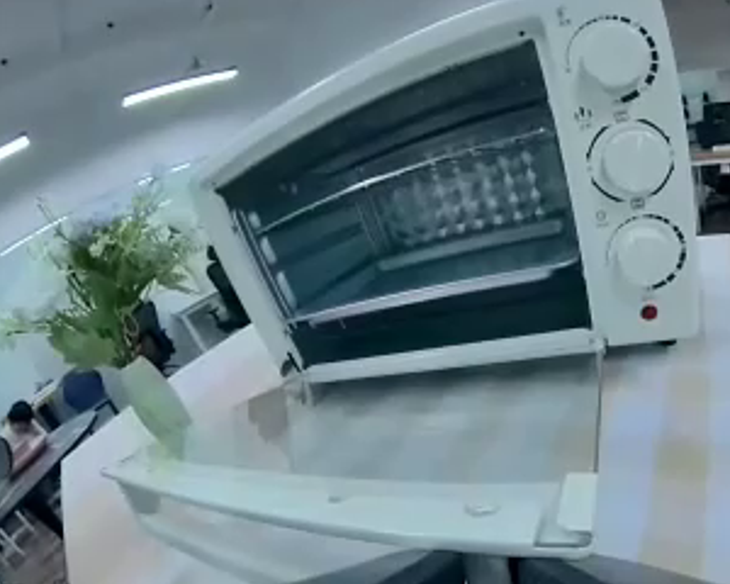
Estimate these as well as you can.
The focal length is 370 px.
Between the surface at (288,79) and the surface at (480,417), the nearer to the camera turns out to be the surface at (480,417).
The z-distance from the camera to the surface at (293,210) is 42.9 cm.
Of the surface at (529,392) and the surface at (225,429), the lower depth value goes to the surface at (529,392).
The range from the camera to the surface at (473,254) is 45.5 cm.
